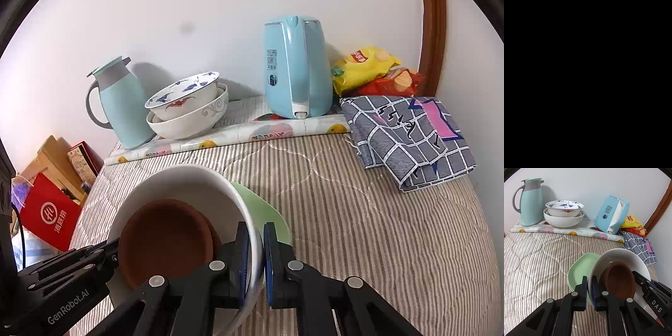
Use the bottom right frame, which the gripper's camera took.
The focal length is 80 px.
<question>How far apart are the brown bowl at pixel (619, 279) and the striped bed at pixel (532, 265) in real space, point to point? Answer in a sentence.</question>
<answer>As the crow flies, the brown bowl at pixel (619, 279) to the striped bed at pixel (532, 265) is 254 mm.</answer>
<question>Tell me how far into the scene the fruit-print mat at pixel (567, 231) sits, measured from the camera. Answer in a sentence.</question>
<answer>The camera is separated from the fruit-print mat at pixel (567, 231) by 321 mm.</answer>
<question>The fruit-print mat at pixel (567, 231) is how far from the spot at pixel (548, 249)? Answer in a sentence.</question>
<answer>The distance from the spot at pixel (548, 249) to the fruit-print mat at pixel (567, 231) is 110 mm.</answer>
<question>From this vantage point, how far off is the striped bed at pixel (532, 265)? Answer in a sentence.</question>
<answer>In camera coordinates, the striped bed at pixel (532, 265) has a depth of 212 mm.</answer>
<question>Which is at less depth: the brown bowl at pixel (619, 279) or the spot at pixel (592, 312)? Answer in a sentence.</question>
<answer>Between the brown bowl at pixel (619, 279) and the spot at pixel (592, 312), the one that comes first in depth is the brown bowl at pixel (619, 279).</answer>
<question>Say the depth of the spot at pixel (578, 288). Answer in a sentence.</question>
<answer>The image puts the spot at pixel (578, 288) at a depth of 86 mm.</answer>
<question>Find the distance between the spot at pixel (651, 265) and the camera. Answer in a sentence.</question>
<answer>The camera sees the spot at pixel (651, 265) at a depth of 402 mm.</answer>
